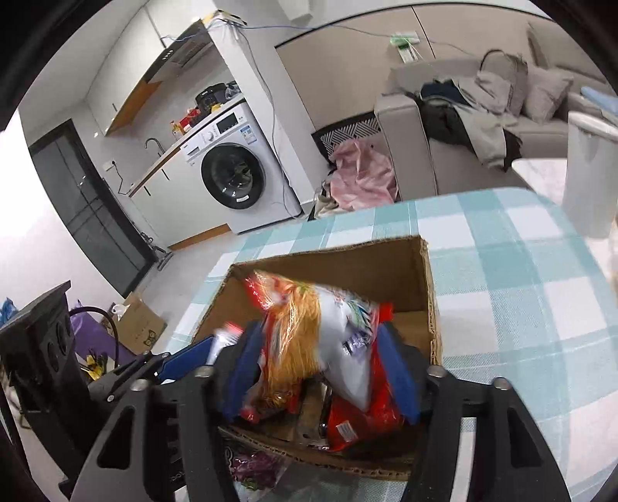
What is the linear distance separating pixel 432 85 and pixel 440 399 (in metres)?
1.653

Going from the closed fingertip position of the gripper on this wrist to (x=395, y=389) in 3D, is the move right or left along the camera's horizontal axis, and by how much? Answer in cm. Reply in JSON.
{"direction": "right", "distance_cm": 2.8}

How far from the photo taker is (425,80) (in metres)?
1.579

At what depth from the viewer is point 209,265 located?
1.927 metres

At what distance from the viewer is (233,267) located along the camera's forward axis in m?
0.262

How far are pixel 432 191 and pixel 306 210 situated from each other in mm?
1180

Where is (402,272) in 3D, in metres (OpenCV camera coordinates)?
(0.074, 0.004, 0.201)

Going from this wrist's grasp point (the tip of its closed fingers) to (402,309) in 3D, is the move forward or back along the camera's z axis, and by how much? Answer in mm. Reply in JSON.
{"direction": "forward", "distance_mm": 113}

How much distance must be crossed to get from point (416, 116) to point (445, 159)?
0.867 ft

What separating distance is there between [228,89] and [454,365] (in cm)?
226.1

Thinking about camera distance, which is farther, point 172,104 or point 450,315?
point 172,104

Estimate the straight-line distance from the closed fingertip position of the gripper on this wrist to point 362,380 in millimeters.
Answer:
36

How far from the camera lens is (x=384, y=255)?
0.194 meters

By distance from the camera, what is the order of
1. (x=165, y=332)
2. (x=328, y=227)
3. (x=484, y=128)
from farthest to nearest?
1. (x=165, y=332)
2. (x=484, y=128)
3. (x=328, y=227)

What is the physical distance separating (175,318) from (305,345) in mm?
1831

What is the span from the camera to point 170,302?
1766mm

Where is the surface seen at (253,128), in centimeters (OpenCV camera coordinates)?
(-49.6, -106.1, 154.1)

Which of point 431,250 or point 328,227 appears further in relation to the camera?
point 328,227

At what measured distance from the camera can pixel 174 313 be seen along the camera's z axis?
1.591 metres

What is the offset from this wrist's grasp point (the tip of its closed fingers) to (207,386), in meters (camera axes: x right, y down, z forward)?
(-0.038, 0.003, -0.064)

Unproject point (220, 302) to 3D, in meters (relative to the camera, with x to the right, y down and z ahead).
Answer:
(-0.107, 0.038, 0.242)

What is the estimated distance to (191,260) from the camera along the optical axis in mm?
2219

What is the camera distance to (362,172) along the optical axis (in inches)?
78.65

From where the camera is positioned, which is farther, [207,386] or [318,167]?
[318,167]

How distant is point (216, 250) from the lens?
211.1 cm

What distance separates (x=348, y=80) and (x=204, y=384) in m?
2.754

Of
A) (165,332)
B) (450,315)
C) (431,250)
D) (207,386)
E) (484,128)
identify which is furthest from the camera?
(165,332)
